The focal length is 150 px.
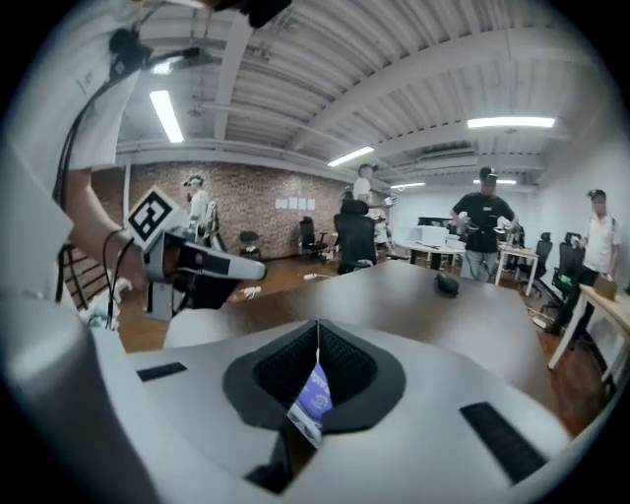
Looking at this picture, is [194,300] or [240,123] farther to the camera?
[240,123]

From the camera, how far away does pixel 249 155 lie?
2923 millimetres

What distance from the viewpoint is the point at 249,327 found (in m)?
0.33

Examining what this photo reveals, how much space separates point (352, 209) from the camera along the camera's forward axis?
56.36 inches

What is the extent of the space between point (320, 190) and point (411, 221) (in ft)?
12.58

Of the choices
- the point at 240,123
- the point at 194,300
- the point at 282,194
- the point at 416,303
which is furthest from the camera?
the point at 282,194

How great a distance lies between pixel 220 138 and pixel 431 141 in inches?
156.92

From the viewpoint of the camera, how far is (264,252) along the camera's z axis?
3590 mm

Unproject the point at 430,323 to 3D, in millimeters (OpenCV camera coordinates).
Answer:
(328, 219, 334)

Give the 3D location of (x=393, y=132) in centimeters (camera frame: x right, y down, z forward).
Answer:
(160.9, -239.3, 242.9)

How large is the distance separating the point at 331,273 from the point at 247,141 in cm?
361.8

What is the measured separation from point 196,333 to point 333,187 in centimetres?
477.7

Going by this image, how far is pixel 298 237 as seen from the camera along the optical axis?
13.410 feet

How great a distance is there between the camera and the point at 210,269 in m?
0.15

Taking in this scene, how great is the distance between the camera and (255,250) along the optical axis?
9.960ft

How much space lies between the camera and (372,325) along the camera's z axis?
0.36 metres

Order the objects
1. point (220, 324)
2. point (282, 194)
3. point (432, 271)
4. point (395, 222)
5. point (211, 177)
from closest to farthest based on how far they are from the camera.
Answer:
point (220, 324), point (432, 271), point (211, 177), point (282, 194), point (395, 222)

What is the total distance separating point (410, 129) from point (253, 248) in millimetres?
4111

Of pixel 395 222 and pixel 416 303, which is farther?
pixel 395 222

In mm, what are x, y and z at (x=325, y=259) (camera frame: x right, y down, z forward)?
(244, 325, 3876)

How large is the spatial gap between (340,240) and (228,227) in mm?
2750

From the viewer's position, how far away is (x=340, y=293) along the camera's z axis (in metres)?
0.53

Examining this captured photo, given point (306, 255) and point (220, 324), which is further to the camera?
point (306, 255)
